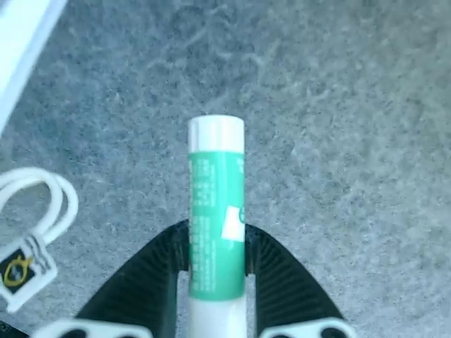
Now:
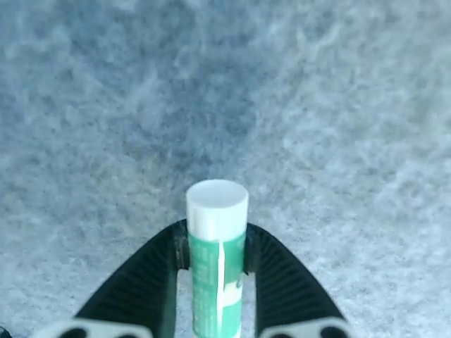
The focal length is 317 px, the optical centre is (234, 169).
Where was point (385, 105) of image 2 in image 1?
[347, 141]
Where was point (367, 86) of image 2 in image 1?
[339, 128]
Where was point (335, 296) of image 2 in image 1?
hidden
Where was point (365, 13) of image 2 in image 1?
[342, 88]
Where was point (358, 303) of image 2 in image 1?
hidden
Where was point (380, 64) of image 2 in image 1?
[346, 116]
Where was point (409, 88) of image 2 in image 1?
[361, 133]
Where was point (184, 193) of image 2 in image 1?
hidden
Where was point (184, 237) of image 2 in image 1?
on the gripper
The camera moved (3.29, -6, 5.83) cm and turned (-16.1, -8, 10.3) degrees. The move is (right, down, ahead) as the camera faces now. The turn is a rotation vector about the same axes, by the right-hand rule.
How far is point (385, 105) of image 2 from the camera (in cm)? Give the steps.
Match in image 1: (347, 141)
Lens distortion: small
Corrected for the turn = (347, 141) rotated by (16.1, 8, -10.3) degrees = (395, 14)
Parallax in y = 14 - 105 = -91 px
Pixels from centre = 14 - 169 = -155 px
Depth = (focal length * move down - pixels from centre * move ahead) / parallax = (317 * (-6) - (-155) * 5.83) / (-91) = (-1902 - (-903.65)) / (-91) = -998.35 / (-91) = 11.0 cm
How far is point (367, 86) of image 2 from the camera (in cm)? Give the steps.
Match in image 1: (339, 128)
Lens distortion: small
Corrected for the turn = (339, 128) rotated by (16.1, 8, -10.3) degrees = (384, 0)
Parallax in y = 0 - 86 = -86 px
Pixels from centre = 0 - 169 = -169 px
Depth = (focal length * move down - pixels from centre * move ahead) / parallax = (317 * (-6) - (-169) * 5.83) / (-86) = (-1902 - (-985.27)) / (-86) = -916.73 / (-86) = 10.7 cm
